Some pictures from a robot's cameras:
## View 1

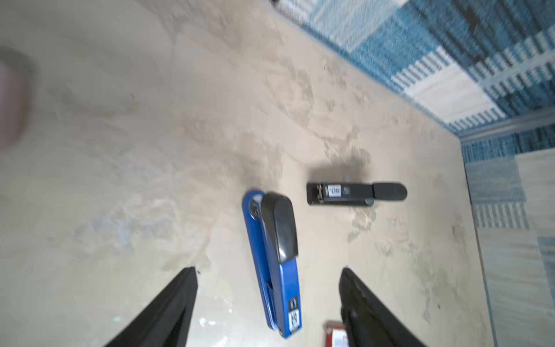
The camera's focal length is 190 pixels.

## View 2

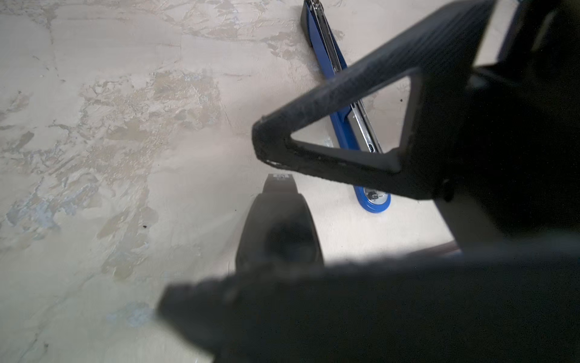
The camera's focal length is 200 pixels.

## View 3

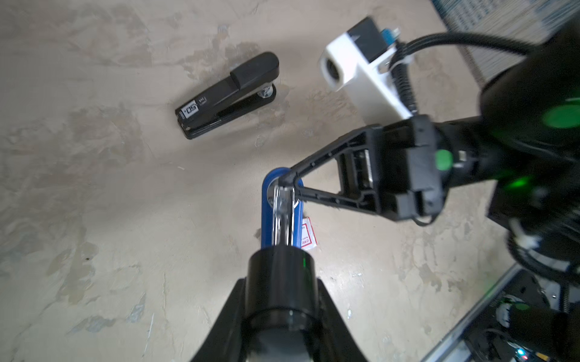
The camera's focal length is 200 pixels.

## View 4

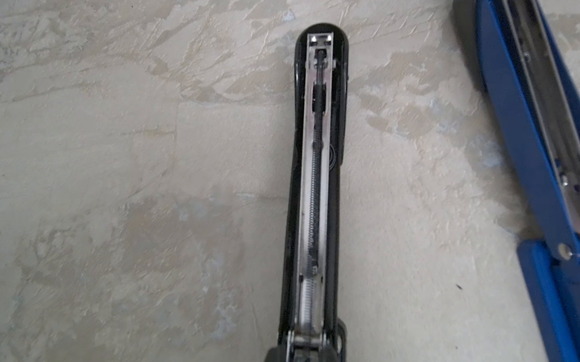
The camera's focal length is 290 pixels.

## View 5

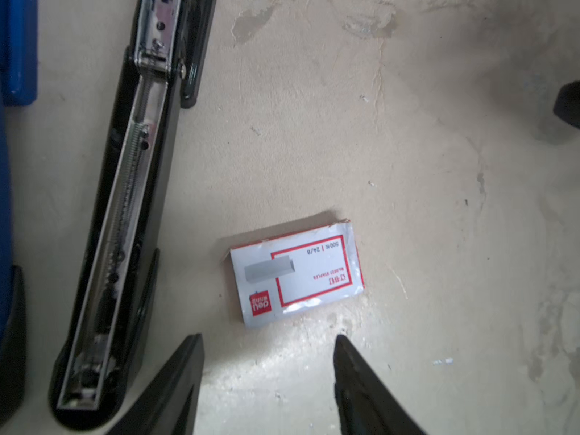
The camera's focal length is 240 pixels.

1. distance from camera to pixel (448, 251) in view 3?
Pixel (448, 251) in view 3 has a depth from the camera of 34.9 cm.
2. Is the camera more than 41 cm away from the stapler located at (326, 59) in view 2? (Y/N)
N
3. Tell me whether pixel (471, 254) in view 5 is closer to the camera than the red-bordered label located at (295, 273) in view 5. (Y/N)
N
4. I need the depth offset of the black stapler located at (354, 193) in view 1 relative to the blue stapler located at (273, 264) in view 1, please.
The difference in camera distance, the black stapler located at (354, 193) in view 1 minus the blue stapler located at (273, 264) in view 1, is 7.6 cm.
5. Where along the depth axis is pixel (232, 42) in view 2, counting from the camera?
The range from the camera to pixel (232, 42) in view 2 is 27.4 cm.
